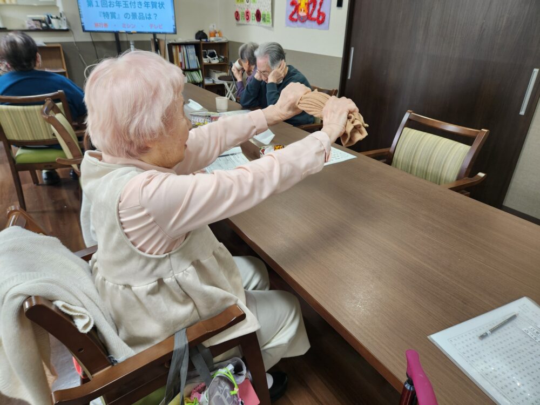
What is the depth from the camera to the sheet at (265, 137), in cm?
199.2
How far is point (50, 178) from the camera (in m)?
3.12
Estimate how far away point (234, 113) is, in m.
2.50
